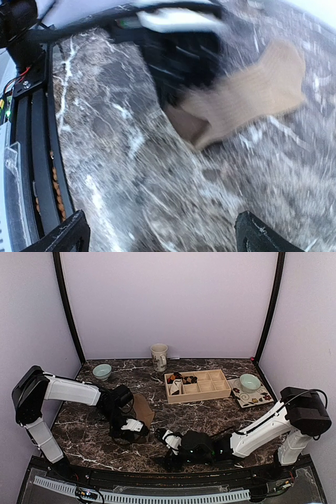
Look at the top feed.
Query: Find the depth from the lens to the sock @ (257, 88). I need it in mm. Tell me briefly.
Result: The sock @ (257, 88) lies at roughly 225 mm from the camera.
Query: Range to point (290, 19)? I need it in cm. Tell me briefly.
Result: The depth of point (290, 19) is 37.0 cm.
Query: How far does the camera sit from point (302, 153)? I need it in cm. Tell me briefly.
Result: The range from the camera to point (302, 153) is 16.9 cm.
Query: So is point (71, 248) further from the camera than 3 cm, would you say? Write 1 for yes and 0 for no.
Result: 1
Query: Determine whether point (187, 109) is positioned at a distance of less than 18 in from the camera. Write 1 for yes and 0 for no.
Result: 1
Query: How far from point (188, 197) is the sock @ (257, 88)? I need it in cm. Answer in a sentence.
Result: The real-world distance between the sock @ (257, 88) and point (188, 197) is approximately 16.3 cm.
